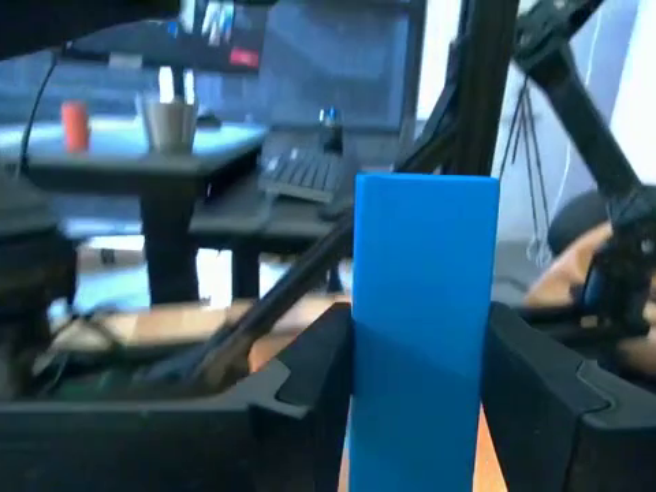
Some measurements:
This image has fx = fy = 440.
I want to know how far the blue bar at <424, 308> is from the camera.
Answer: Depth: 98 millimetres.
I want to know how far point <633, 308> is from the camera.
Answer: Depth: 483 millimetres.
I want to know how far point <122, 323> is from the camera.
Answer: Depth: 492 millimetres.
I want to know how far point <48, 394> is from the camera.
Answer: Depth: 353 millimetres.
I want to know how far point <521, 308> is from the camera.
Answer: Depth: 533 millimetres.
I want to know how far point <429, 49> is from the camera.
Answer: Depth: 2957 millimetres.
